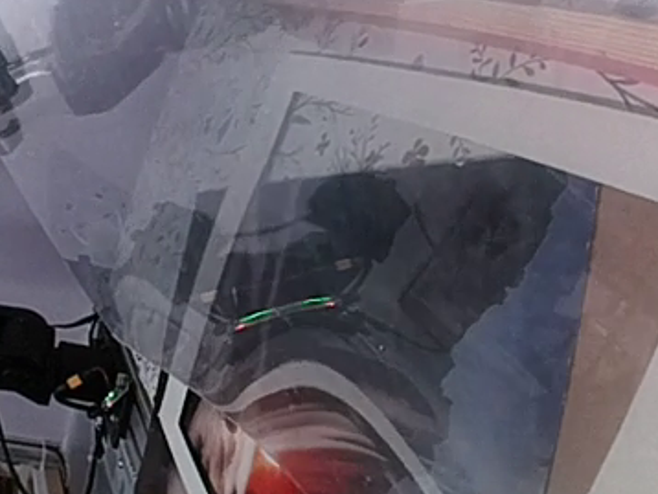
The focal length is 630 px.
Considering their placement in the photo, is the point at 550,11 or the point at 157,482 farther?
the point at 157,482

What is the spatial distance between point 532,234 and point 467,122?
68mm

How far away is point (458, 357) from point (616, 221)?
0.078m

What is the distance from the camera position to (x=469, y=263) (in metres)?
0.231

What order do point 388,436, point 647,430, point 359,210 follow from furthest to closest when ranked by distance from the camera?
point 359,210 → point 388,436 → point 647,430

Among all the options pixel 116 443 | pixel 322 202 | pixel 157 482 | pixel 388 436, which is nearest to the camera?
pixel 388 436

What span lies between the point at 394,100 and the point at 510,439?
18.1cm

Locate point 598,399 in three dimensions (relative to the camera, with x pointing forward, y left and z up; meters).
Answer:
(0.170, -0.079, -0.046)

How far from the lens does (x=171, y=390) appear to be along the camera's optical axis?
1.575 ft

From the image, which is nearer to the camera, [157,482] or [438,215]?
[438,215]

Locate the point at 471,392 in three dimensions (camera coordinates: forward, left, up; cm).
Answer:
(21.5, -5.0, -5.2)

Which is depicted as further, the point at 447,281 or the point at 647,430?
the point at 447,281

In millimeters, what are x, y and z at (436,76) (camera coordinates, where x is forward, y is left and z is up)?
(283, -49, 80)

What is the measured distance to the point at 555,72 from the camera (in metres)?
0.220

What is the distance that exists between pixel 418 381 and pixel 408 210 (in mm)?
76

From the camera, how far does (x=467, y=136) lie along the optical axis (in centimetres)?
25.1

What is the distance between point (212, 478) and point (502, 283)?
0.863 ft

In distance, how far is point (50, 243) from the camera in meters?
0.807

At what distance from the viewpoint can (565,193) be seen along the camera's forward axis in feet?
0.654

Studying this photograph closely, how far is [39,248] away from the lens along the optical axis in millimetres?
801

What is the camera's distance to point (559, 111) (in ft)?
0.700

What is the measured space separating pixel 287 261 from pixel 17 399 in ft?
2.264

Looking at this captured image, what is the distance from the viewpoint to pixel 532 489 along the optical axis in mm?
182
